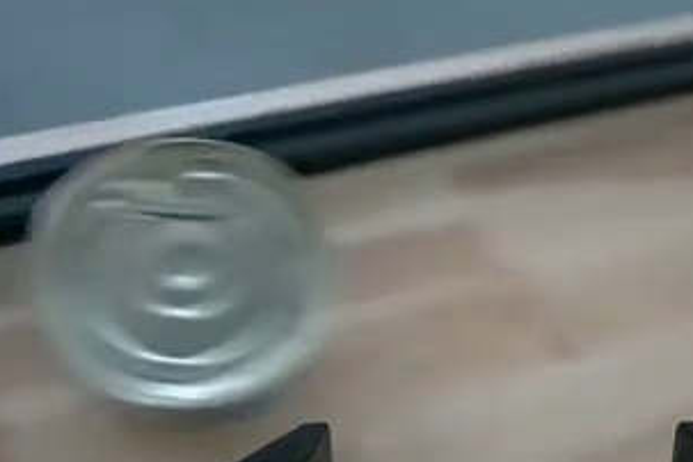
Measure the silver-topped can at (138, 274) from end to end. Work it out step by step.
True span ≈ 8.3 cm
Endpoints: (30, 274), (323, 274)
Span in the image = 323 − 30 = 293 px
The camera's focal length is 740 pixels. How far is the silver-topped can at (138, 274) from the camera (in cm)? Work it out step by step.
Distance = focal length × true span ÷ span in the image = 740 × 8.3 ÷ 293 = 21.0 cm
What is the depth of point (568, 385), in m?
0.280
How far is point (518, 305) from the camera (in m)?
0.286
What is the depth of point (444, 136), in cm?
29.8
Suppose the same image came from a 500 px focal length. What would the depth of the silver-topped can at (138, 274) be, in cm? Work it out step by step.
Distance = focal length × true span ÷ span in the image = 500 × 8.3 ÷ 293 = 14.2 cm
